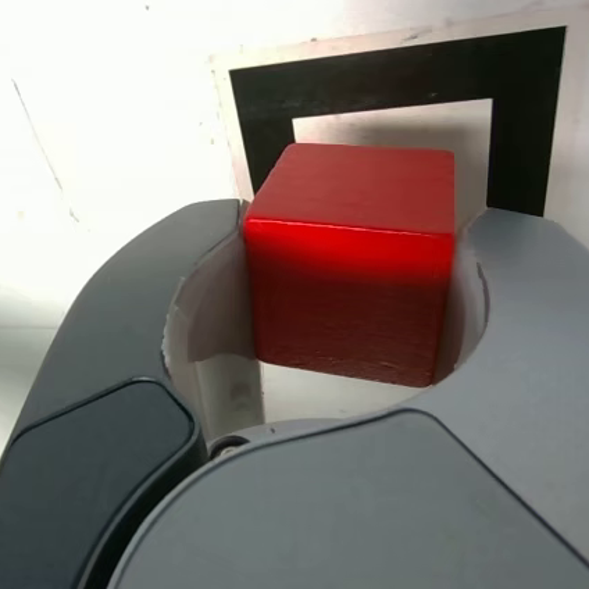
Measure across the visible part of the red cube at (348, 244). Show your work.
Physical span: about 5.5 cm
Edge pixels: (342, 376), (354, 145)
Span in pixels = sqrt((354 - 342)^2 + (376 - 145)^2) = 231 px
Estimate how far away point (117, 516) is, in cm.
5.9
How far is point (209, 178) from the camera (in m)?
0.198
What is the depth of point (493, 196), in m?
0.180
